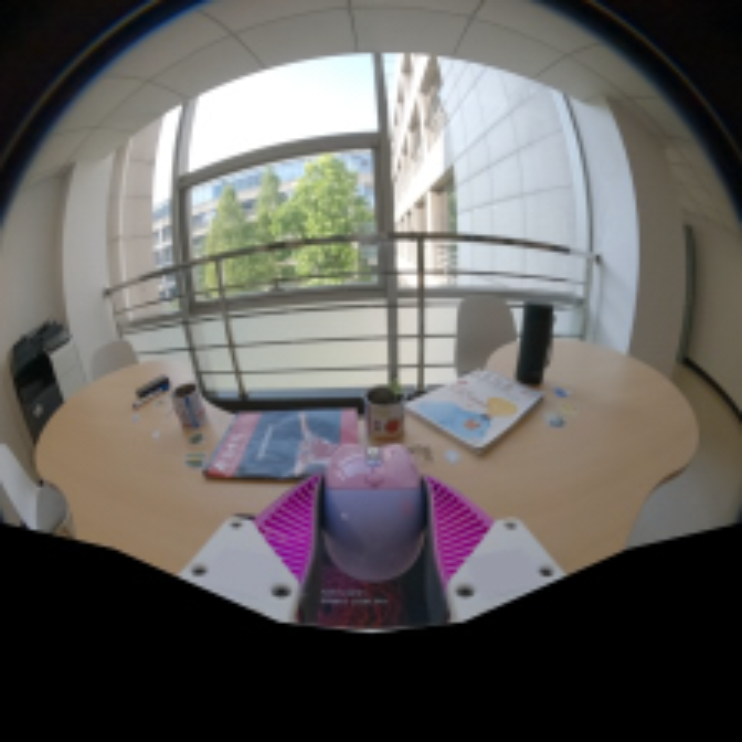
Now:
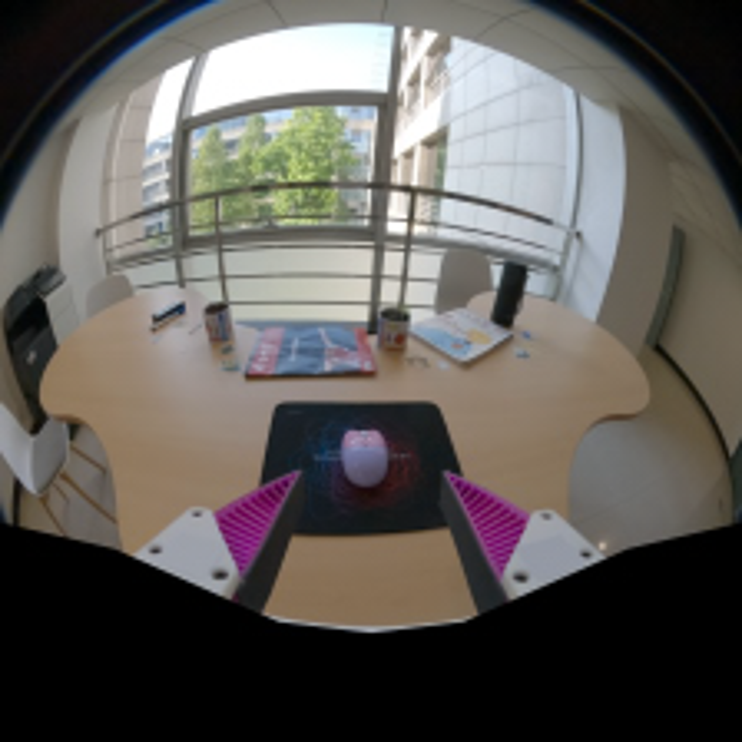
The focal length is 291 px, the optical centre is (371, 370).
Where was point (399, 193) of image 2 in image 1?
[405, 242]
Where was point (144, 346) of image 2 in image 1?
[124, 425]
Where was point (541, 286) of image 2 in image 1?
[568, 324]
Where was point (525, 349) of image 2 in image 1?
[558, 413]
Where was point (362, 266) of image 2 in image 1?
[376, 326]
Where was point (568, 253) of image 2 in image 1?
[590, 281]
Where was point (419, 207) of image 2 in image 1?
[431, 255]
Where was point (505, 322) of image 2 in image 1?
[533, 381]
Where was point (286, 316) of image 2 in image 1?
[300, 384]
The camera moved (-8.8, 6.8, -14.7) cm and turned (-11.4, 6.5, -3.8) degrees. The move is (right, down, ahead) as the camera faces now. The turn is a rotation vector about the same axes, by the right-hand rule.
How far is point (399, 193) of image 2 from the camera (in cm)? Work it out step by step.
Same point in image 1: (405, 242)
Lens distortion: too large to triangulate
Estimated depth ≈ 163.3 cm
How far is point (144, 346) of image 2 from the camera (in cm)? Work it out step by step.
Same point in image 1: (124, 425)
Lens distortion: too large to triangulate
Estimated depth ≈ 63.2 cm
